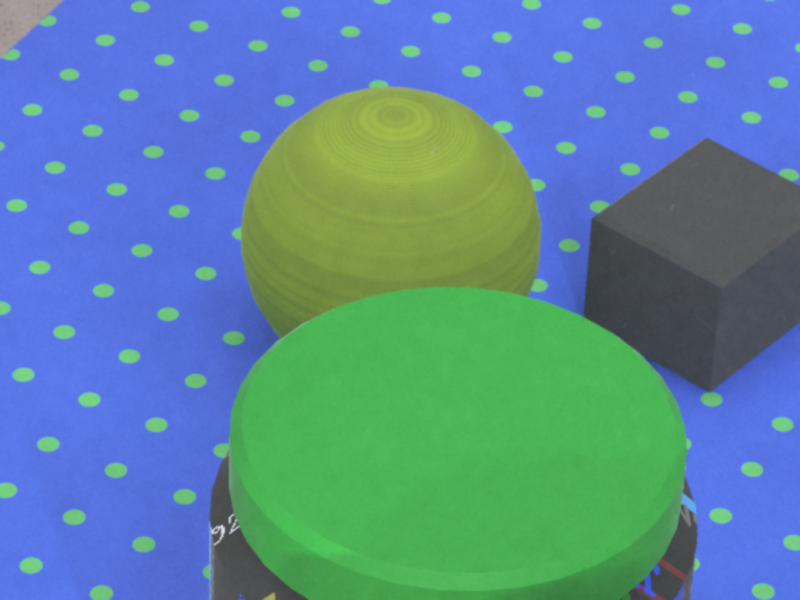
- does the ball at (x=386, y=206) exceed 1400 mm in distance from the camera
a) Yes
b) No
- b
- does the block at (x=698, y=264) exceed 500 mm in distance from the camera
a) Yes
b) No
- a
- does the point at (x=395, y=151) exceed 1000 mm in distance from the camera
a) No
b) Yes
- a
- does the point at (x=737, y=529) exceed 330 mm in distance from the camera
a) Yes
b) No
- a
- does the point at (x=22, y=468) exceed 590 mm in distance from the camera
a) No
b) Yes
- b
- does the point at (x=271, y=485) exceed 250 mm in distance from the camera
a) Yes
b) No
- a
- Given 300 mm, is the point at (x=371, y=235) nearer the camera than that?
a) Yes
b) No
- b
